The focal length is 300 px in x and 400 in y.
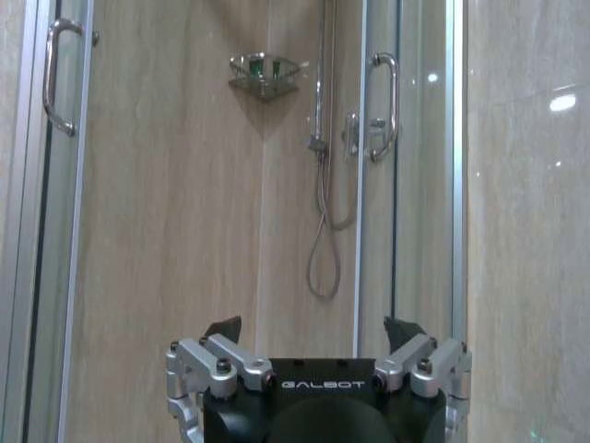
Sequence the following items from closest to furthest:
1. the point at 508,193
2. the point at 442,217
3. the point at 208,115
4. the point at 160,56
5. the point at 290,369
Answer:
the point at 290,369, the point at 508,193, the point at 442,217, the point at 160,56, the point at 208,115

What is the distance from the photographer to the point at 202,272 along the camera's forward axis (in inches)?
48.25

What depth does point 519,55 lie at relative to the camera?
782 mm

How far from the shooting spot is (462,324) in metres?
0.817

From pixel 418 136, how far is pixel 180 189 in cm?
86.0

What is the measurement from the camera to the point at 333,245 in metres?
1.144

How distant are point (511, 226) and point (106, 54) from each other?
125.4cm

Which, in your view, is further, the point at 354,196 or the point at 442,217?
the point at 354,196

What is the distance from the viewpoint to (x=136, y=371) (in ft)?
3.400

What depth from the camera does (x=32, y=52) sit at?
0.824 meters

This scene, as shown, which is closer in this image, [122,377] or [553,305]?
[553,305]

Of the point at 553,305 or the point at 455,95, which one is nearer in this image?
the point at 553,305

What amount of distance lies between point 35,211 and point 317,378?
34.94 inches

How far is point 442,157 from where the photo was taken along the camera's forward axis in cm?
86.8

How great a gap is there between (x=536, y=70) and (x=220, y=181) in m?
1.080

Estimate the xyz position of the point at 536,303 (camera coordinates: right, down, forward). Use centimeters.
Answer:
(56.5, 13.9, 72.5)

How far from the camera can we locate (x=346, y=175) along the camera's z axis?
3.713ft

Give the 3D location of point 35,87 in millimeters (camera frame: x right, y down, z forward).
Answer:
(-713, -279, 810)

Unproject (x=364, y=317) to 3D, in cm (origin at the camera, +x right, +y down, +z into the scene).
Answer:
(22.2, 23.6, 104.0)

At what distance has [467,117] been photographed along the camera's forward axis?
32.84 inches

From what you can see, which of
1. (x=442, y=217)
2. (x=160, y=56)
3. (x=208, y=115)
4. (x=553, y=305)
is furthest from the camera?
(x=208, y=115)

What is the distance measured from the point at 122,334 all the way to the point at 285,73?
1.000 metres

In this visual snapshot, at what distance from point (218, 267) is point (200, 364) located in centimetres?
118.3
